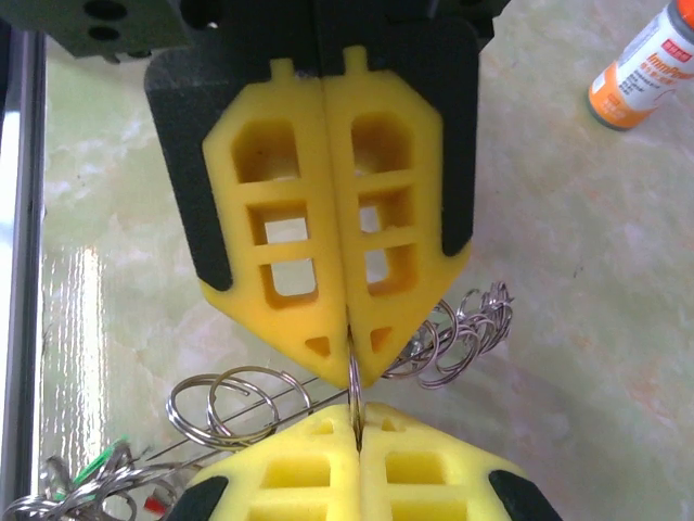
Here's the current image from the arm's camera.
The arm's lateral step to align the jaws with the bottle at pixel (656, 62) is 21.9 cm right.
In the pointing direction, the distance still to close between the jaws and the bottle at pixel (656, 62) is 26.5 cm.
